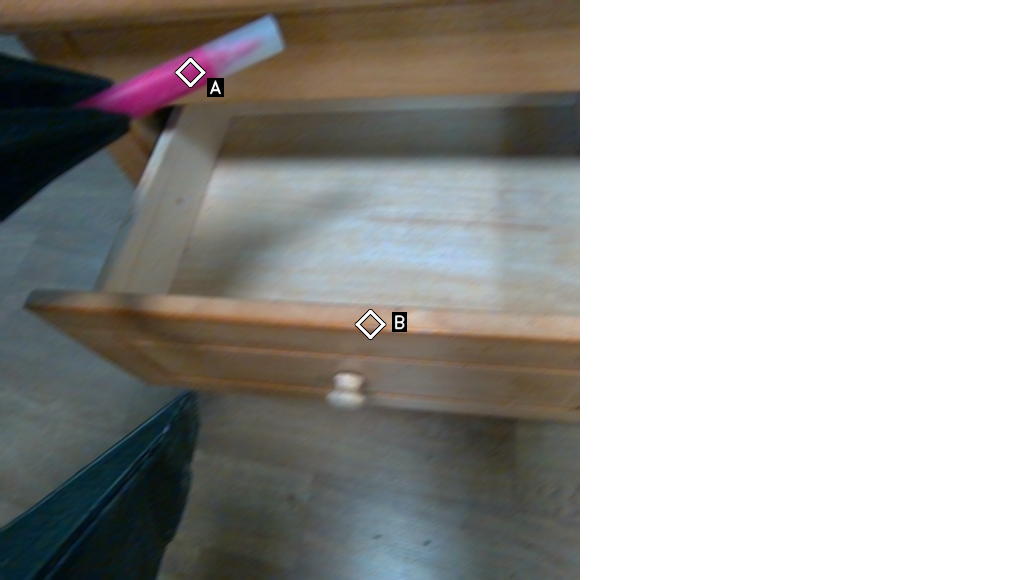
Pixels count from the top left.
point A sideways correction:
74 millimetres left.
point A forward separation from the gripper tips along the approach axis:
143 millimetres.
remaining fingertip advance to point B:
123 millimetres.
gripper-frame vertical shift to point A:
50 millimetres up.
